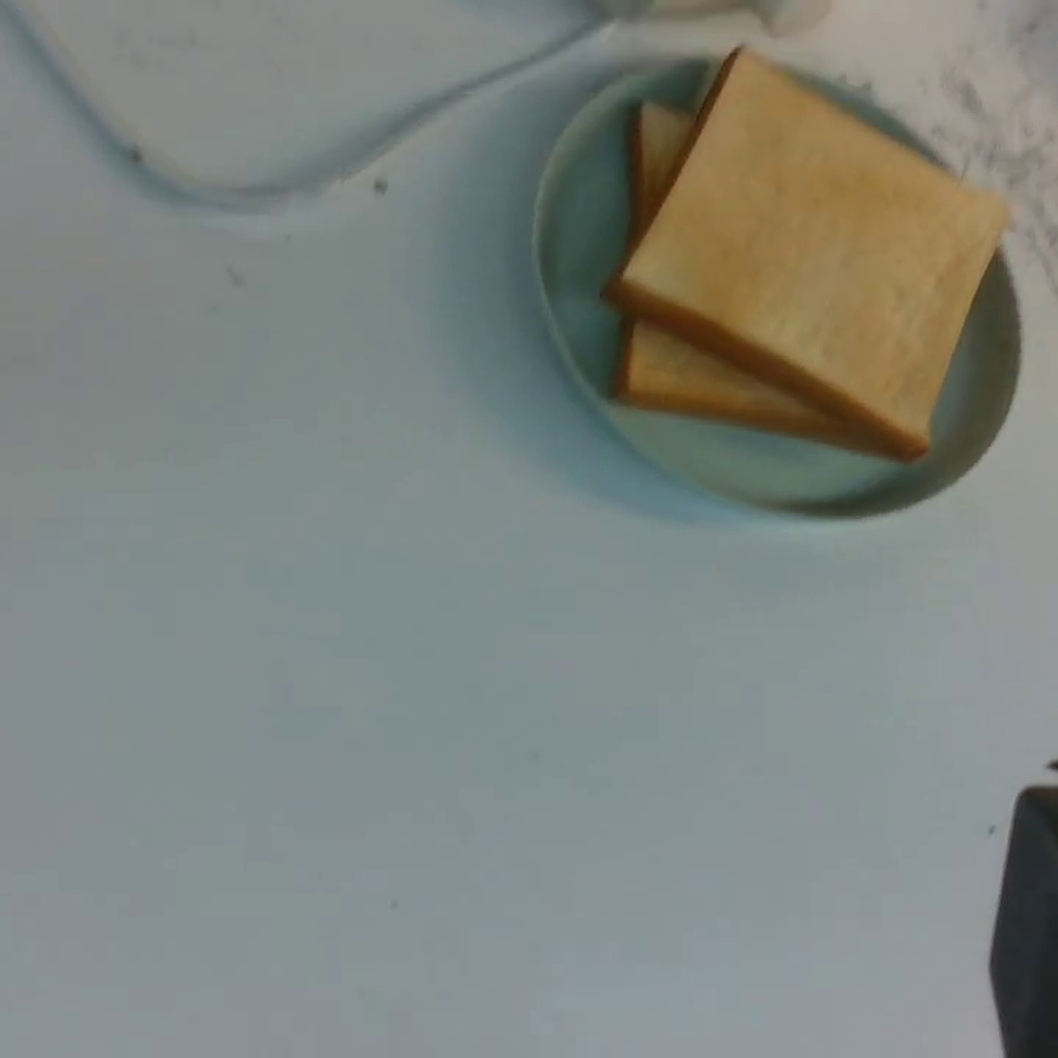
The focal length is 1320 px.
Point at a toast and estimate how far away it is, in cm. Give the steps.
Pixel: (814, 247)
Edge pixels: (676, 175), (961, 328)
Span in the image = sqrt((961 - 676)**2 + (328 - 175)**2) = 323 px
True span ~ 11.0 cm
Distance = focal length * true span / span in the image = 1320 * 11.0 / 323 = 45.0 cm
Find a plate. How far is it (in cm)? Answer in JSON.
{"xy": [769, 472], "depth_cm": 44.9}
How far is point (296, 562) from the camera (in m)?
0.39
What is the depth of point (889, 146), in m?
0.47
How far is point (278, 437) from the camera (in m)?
0.40
